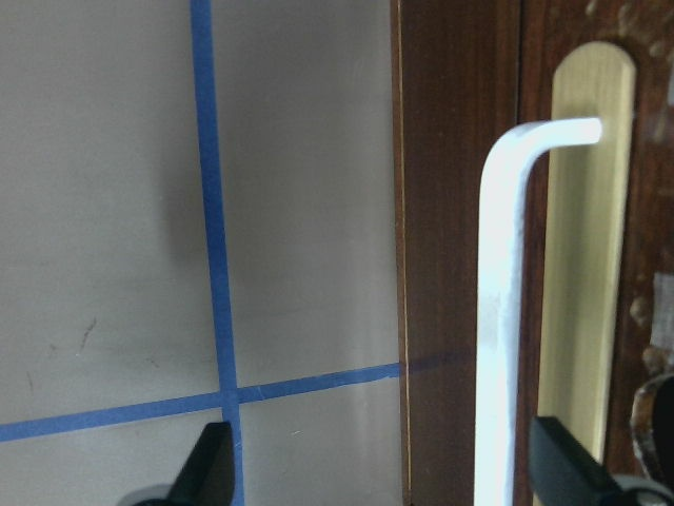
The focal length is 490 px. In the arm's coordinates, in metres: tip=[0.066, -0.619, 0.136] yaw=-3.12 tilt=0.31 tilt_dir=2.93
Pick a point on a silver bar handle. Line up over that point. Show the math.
Silver bar handle: at (501, 317)
Going straight down, the gripper lands at: (292, 311)
Gap right in the image ~ 0.033 m
Gap up in the image ~ 0.040 m
Image right, in the arm's axes = (cos(yaw), sin(yaw)) = (cos(-3.12), sin(-3.12)) = (-1.000, -0.022)
Image up, in the arm's axes = (-sin(yaw), cos(yaw)) = (0.022, -1.000)
Move = gap right * image right + gap up * image up = 0.033 * (-1.000, -0.022) + 0.040 * (0.022, -1.000) = (-0.032, -0.041) m
New position = tip + move = (0.066, -0.619) + (-0.032, -0.041) = (0.034, -0.660) m
Distance to move = sqrt((-0.032)**2 + (-0.041)**2) = 0.052 m
Lined up before moving (within 0.02 m)? 0.052 >= 0.02, so no
